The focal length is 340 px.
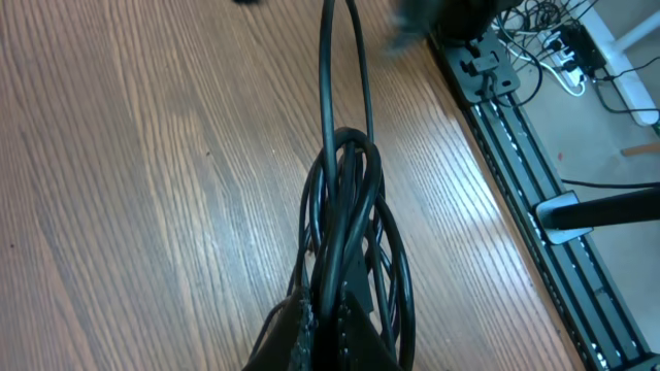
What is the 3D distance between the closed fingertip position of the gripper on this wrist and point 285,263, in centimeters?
27.0

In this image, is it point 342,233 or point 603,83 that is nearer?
point 342,233

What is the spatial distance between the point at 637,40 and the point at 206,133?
1742 millimetres

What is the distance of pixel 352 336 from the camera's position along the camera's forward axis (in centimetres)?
6.6

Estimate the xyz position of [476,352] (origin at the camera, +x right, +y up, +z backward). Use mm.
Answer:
(151, -173, -345)

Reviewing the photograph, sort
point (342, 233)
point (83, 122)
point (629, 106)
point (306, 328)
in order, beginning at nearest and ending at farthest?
1. point (306, 328)
2. point (342, 233)
3. point (83, 122)
4. point (629, 106)

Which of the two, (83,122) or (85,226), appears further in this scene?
(83,122)

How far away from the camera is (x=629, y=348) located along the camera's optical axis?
1.099 ft

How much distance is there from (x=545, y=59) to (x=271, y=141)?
57.84 inches

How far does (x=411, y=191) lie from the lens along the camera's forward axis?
37.8 cm

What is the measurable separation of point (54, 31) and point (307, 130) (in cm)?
33.3

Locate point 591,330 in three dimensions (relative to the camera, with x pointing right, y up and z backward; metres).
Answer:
(0.265, -0.147, -0.337)

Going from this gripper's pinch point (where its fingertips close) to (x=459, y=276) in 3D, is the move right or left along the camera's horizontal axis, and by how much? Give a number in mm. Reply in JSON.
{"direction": "right", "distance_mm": 139}

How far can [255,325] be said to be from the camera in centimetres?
34.3

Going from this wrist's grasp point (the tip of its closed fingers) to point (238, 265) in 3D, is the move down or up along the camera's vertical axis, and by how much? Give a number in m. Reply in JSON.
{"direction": "down", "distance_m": 0.050}

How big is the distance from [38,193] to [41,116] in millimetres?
90

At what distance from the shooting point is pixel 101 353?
332 millimetres

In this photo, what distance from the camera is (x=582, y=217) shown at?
32.0 cm

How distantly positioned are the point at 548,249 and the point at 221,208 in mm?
354

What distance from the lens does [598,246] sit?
1229 mm

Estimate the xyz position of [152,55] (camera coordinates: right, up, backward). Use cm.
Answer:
(-21.6, 15.8, -40.1)

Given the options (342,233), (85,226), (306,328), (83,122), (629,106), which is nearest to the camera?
(306,328)

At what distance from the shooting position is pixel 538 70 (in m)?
1.34

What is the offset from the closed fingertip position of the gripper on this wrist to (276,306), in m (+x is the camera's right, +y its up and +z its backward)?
(-0.055, -0.091, -0.250)

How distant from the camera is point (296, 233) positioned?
1.190 feet

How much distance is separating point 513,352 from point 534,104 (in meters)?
1.30
